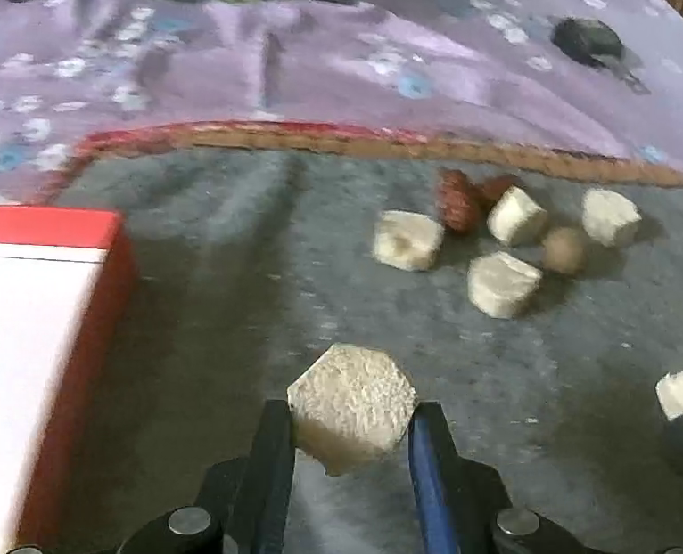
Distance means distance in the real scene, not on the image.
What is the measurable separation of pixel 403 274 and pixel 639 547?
0.473 ft

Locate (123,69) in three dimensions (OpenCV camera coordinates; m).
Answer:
(-0.141, -0.134, 0.318)

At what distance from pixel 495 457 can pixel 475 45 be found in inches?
12.50

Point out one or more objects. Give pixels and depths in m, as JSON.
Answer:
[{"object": "pale hexagonal chunk", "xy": [353, 408], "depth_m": 0.114}, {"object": "grey mat", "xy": [213, 288], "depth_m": 0.211}, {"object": "small brown round fruit", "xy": [563, 249], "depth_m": 0.223}]

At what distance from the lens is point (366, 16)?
0.374 metres

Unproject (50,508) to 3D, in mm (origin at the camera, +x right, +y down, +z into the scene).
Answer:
(-87, 68, 137)

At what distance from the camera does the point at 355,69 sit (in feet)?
1.085

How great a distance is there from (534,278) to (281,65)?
21.4 cm

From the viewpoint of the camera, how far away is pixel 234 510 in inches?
3.19

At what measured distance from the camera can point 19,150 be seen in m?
0.265

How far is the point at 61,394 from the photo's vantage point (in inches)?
5.76

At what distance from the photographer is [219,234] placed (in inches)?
9.03

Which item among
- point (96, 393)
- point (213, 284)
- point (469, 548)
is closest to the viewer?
point (469, 548)

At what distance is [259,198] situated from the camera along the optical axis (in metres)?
0.241

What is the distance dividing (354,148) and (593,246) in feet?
0.421

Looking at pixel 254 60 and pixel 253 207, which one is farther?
pixel 254 60

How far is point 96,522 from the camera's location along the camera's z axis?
0.148 metres

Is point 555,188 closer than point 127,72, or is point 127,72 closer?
point 555,188
